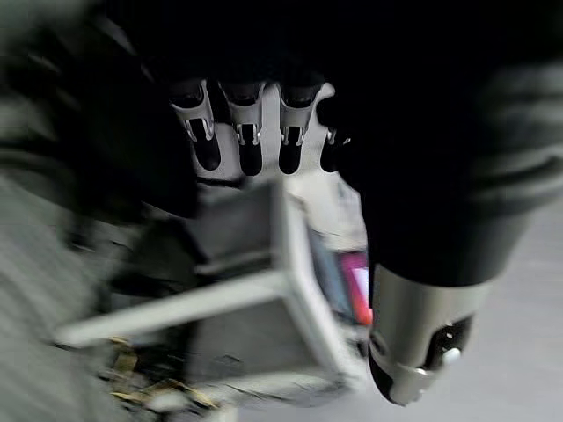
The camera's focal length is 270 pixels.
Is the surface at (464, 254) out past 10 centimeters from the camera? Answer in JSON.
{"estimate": false}
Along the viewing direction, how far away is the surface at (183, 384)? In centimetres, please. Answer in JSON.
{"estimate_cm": 89.6}
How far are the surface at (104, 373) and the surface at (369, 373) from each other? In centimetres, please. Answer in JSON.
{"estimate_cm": 77.8}
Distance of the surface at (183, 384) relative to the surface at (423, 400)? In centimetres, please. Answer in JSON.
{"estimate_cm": 71.9}
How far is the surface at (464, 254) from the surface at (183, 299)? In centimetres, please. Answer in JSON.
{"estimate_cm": 70.0}
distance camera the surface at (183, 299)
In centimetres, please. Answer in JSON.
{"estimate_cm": 67.6}
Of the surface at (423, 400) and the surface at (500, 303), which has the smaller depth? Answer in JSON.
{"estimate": "surface at (423, 400)"}
